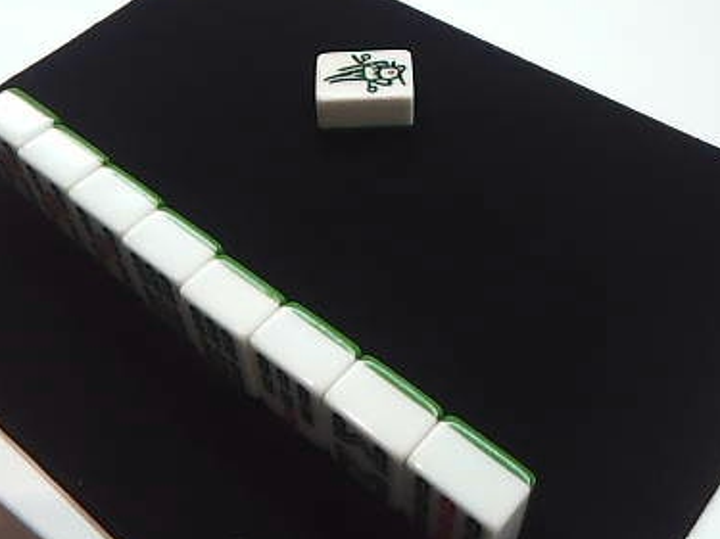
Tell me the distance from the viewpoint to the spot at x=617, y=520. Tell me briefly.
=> Maybe 288mm.
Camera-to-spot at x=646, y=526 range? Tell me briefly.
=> It's roughly 287mm from the lens.
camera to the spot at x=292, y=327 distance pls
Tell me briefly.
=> It's 285mm away.
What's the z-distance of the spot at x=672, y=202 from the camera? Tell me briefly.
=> Looks like 370mm.
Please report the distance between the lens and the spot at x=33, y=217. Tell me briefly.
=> Approximately 375mm.
